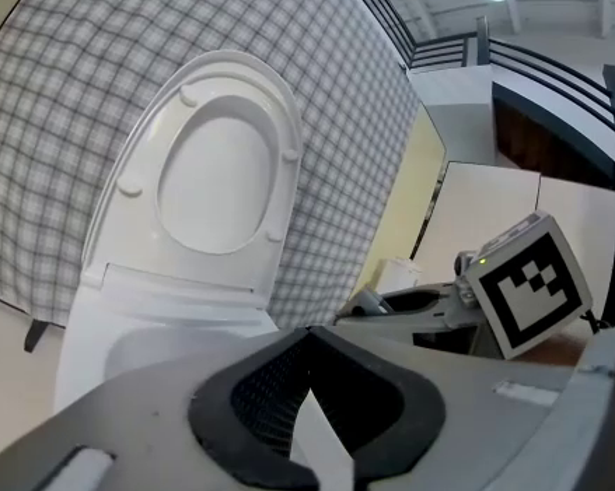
Input: For pixel (174, 174) and pixel (101, 253), which is farther from the camera?
Output: pixel (174, 174)
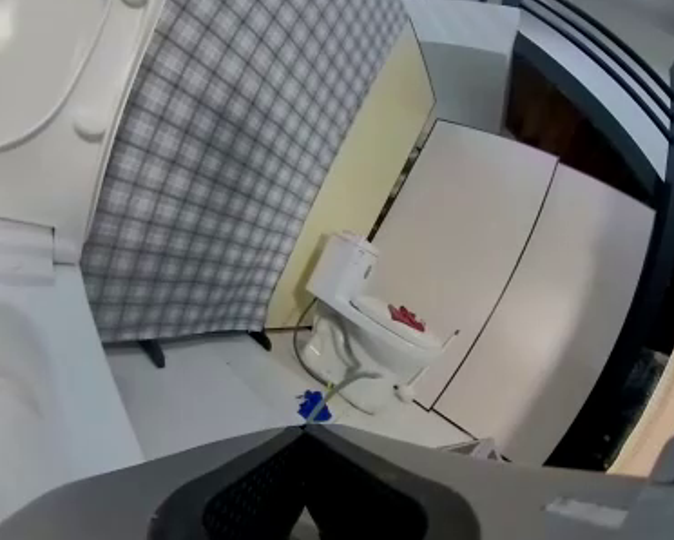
Input: For pixel (510, 207) and pixel (238, 156), which is farther from the camera?
Output: pixel (510, 207)
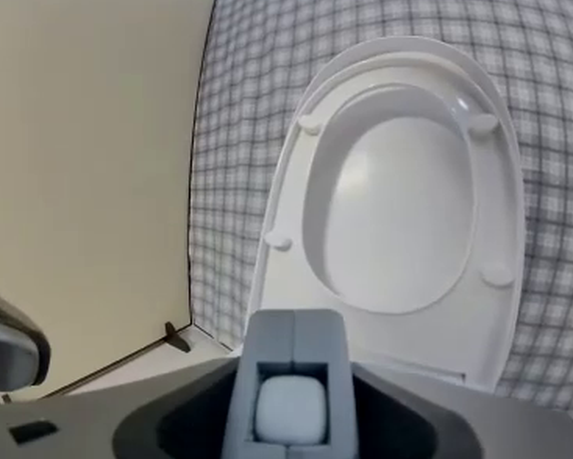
Input: For pixel (487, 364) and pixel (199, 199), which is farther from the camera?
Output: pixel (199, 199)
